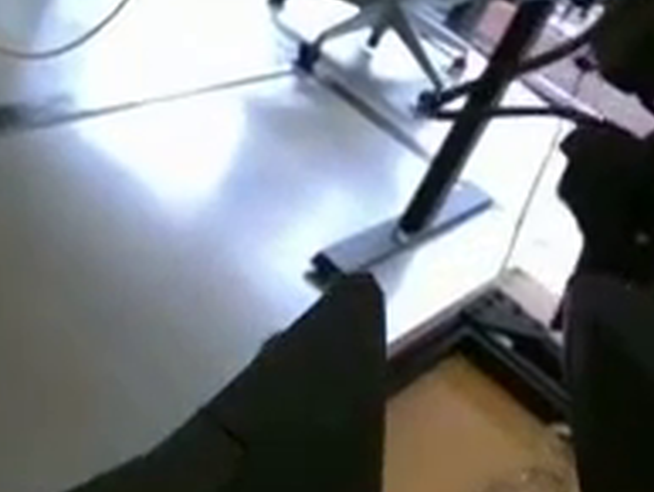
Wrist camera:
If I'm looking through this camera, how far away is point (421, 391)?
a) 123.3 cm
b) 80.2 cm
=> b) 80.2 cm
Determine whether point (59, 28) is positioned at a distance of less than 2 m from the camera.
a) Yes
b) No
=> b) No
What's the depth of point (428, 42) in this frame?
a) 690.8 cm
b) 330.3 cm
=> b) 330.3 cm
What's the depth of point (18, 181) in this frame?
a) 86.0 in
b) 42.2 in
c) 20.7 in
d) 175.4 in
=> a) 86.0 in
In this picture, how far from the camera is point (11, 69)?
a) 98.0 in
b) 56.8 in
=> a) 98.0 in
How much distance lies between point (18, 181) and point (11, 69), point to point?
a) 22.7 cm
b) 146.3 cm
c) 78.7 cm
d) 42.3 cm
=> d) 42.3 cm
